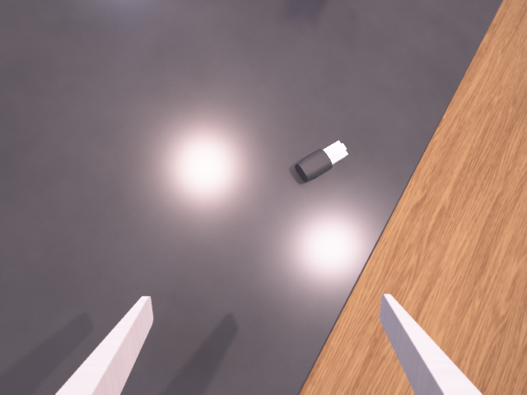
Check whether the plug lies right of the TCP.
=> yes
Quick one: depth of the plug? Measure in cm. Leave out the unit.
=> 22.7
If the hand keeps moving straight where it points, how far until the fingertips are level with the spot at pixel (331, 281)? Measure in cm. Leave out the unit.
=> 9.1
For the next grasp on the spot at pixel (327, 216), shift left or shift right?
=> right
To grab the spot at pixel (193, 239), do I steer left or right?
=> left
